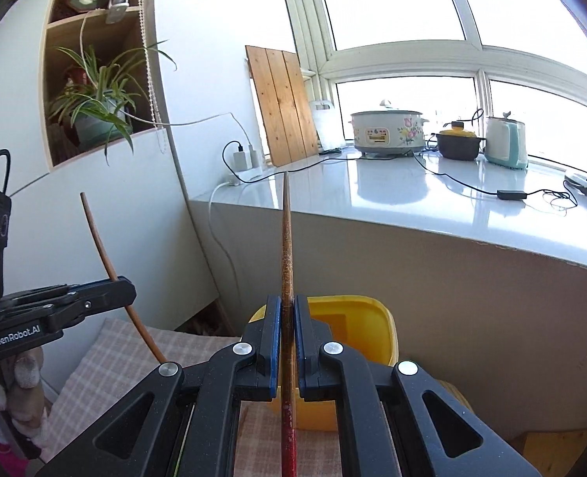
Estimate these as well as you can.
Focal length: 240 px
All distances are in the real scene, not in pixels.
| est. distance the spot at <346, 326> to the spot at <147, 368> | 34.1 cm. |
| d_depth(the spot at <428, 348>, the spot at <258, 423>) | 5.7 cm. |
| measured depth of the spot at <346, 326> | 24.7 cm. |
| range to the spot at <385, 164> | 58.7 cm. |
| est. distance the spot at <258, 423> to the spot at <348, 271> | 24.3 cm. |
